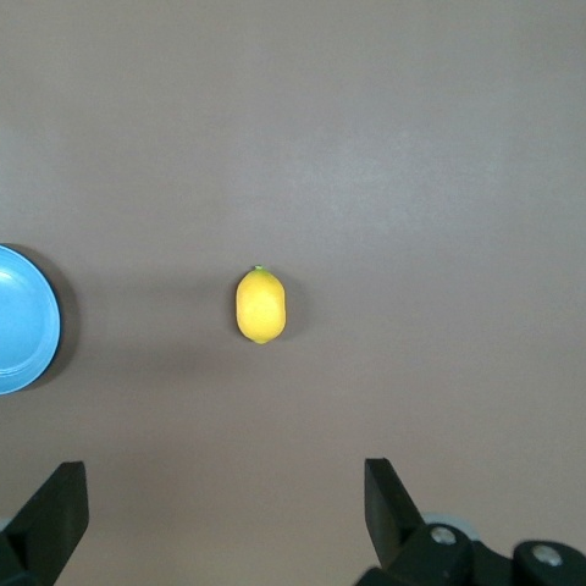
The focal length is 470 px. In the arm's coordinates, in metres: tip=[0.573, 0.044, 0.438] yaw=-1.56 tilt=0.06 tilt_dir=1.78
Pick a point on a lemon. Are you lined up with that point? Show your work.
Lemon: at (260, 307)
Where the gripper would land: (265, 305)
Error right in the picture ≈ -0.006 m
Error up in the picture ≈ -0.002 m
Picture right, in the arm's axes = (cos(yaw), sin(yaw)) = (cos(-1.56), sin(-1.56)) = (0.011, -1.000)
Picture up, in the arm's axes = (-sin(yaw), cos(yaw)) = (1.000, 0.011)
Move = error right × picture right + error up × picture up = -0.006 × (0.011, -1.000) + (-0.002) × (1.000, 0.011) = (-0.002, 0.006) m
New position = tip + move = (0.573, 0.044) + (-0.002, 0.006) = (0.571, 0.050) m
Distance to move = √((-0.002)² + 0.006²) = 0.006 m
Lined up (within 0.02 m)? 0.006 < 0.02, so yes
